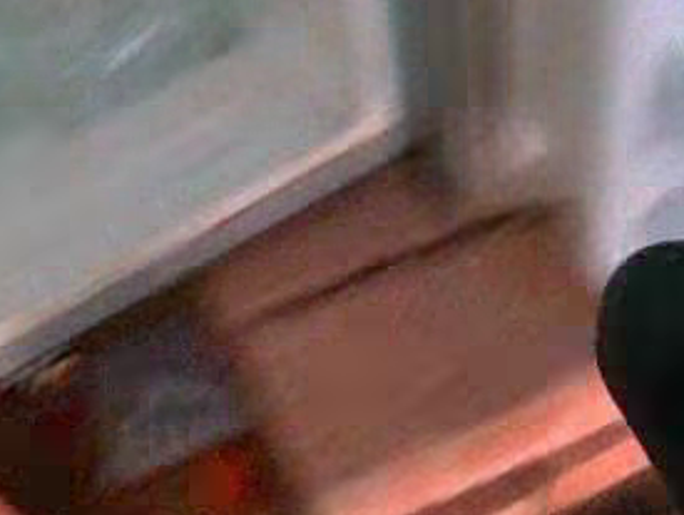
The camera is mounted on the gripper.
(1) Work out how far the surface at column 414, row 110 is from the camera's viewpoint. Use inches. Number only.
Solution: 16.3
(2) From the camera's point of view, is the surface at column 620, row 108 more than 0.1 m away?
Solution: yes
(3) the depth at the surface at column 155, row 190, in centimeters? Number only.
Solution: 44.0
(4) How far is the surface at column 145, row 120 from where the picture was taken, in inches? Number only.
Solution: 18.2
